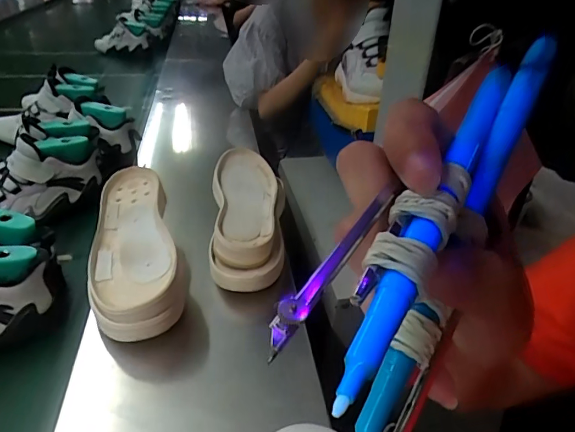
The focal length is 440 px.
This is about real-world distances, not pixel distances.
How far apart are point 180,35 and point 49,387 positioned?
1.39 m

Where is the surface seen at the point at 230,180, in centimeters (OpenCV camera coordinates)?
(-8.0, -4.9, 61.6)

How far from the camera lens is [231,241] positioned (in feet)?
1.67

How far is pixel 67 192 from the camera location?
25.96 inches

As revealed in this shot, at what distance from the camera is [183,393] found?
1.309 ft

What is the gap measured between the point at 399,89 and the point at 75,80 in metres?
0.66

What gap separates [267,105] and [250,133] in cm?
8.9

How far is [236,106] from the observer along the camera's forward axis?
1.00 m

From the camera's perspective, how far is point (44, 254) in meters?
0.46

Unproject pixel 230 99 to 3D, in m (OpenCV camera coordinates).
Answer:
(-0.129, -0.261, 0.986)

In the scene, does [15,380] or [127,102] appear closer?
[15,380]

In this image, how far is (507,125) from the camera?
159 millimetres

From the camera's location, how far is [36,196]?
0.63 metres

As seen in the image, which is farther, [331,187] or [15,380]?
[331,187]

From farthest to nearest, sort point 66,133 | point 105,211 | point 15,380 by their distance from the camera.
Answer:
point 66,133 > point 105,211 > point 15,380

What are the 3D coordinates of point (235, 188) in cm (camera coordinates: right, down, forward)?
(-7.2, -3.8, 60.2)

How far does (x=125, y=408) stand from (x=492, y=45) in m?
0.48

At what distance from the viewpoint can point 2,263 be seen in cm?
43.9

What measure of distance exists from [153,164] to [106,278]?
3.077 ft

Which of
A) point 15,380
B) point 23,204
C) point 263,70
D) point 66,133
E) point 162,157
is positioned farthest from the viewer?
point 162,157

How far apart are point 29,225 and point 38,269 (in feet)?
0.20

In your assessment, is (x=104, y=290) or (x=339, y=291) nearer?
(x=104, y=290)

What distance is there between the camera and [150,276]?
46.5 cm
